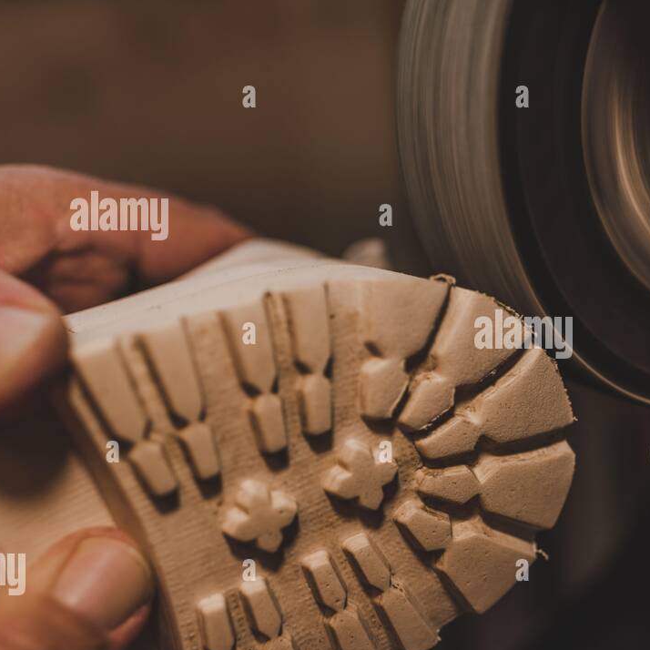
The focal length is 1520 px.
Tell me the width of the star-shaped tread stud @ (259, 515) in the real world. I need it in millimetres. -> 11mm
Depth reading at the star-shaped tread stud @ (259, 515) (millimetres)? -> 227mm
